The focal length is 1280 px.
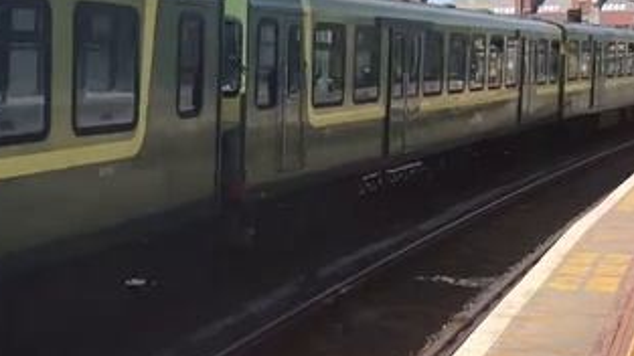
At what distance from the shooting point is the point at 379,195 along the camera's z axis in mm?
16521

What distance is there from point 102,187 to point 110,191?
0.11m

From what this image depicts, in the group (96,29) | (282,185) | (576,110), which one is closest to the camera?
(96,29)

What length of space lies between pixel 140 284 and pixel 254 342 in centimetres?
188

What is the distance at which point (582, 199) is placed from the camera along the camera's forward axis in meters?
17.1

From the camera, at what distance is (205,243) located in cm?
1076

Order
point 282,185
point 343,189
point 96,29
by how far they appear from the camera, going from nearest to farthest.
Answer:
point 96,29 → point 282,185 → point 343,189

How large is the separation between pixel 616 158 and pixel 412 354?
15.6 metres

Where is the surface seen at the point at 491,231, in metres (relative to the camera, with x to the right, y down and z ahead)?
(1.92, 0.59, 14.07)

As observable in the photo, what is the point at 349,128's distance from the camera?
44.3 feet

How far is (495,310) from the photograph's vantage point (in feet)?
27.4

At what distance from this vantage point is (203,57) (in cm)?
981

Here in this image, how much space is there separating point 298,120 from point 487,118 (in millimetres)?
7513

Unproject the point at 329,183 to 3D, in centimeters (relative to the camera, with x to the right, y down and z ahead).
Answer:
(13, 5, 1336)

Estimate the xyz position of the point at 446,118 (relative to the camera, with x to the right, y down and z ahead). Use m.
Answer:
(1.73, -0.80, 16.97)

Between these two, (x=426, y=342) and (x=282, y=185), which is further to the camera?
(x=282, y=185)

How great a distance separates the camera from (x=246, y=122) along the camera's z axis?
10777 mm

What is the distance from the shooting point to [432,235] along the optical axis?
43.3ft

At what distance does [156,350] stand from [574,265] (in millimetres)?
3412

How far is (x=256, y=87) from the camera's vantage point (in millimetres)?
10988

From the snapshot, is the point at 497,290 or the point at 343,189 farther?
the point at 343,189

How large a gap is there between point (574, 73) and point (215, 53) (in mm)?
16483

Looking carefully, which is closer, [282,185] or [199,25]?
[199,25]
